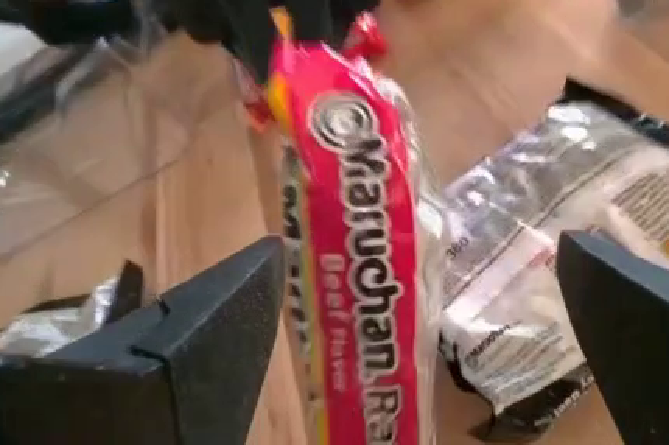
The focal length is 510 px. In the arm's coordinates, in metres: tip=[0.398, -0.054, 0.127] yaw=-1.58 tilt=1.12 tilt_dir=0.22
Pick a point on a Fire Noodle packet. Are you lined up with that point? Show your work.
Fire Noodle packet: at (604, 171)
Spot straight below the gripper: (525, 383)
Gap right in the image ≈ 0.048 m
Gap up in the image ≈ 0.080 m
Image right, in the arm's axes = (cos(yaw), sin(yaw)) = (cos(-1.58), sin(-1.58)) = (-0.009, -1.000)
Image up, in the arm's axes = (-sin(yaw), cos(yaw)) = (1.000, -0.009)
Move = gap right × image right + gap up × image up = 0.048 × (-0.009, -1.000) + 0.080 × (1.000, -0.009) = (0.080, -0.049) m
Goal = tip + move = (0.398, -0.054) + (0.080, -0.049) = (0.478, -0.103) m
Length of the move = √(0.080² + (-0.049)²) = 0.094 m
Lined up (within 0.02 m)? 0.094 ≥ 0.02, so no
